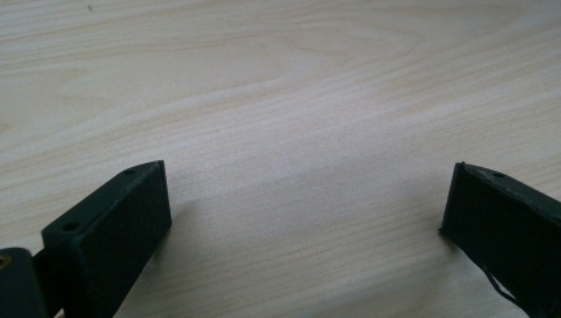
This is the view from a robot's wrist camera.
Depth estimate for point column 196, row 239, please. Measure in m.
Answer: 0.097 meters
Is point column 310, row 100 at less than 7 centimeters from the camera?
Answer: no
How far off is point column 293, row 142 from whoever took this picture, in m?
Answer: 0.113 meters
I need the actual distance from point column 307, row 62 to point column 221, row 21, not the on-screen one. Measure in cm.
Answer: 5.1 centimeters
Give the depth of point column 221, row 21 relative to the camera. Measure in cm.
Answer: 14.4 centimeters
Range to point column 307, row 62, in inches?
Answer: 5.2 inches
